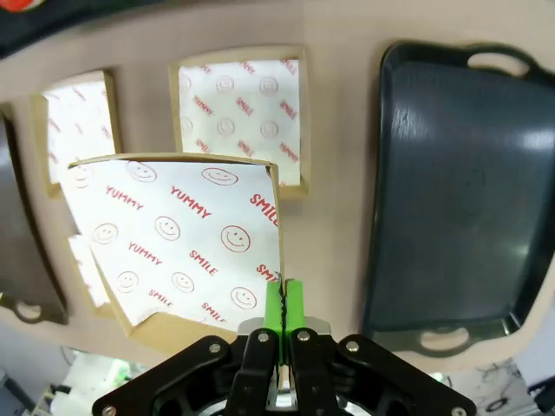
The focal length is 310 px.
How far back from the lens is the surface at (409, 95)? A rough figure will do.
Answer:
28 centimetres
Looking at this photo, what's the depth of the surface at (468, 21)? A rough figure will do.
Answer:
24 centimetres
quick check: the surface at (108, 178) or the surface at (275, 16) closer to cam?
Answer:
the surface at (108, 178)
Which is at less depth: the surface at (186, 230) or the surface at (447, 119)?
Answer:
the surface at (186, 230)
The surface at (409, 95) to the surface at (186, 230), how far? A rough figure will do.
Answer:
26 centimetres
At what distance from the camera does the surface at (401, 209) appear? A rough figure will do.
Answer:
34 centimetres
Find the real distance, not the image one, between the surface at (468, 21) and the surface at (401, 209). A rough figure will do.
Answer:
23 centimetres
